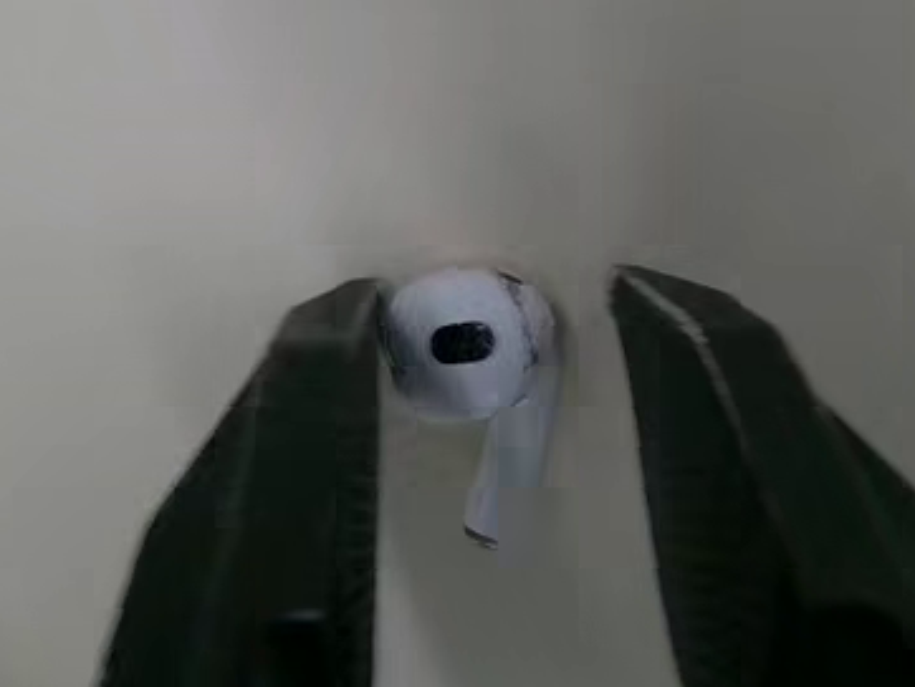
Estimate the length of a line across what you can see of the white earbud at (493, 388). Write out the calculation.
Real span ≈ 2.8 cm
Opposite edges: (438, 274), (540, 484)
Span in pixels = √((540 - 438)² + (484 - 274)²) = 233 px
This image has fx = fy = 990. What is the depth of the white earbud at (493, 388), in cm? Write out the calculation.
Distance = focal length · real span / span in pixels = 990 · 2.8 / 233 = 11.9 cm
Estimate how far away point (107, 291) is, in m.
0.12
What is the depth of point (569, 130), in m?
0.11
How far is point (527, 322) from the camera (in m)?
0.11
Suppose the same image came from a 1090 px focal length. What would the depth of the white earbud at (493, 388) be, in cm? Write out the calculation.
Distance = focal length · real span / span in pixels = 1090 · 2.8 / 233 = 13.1 cm
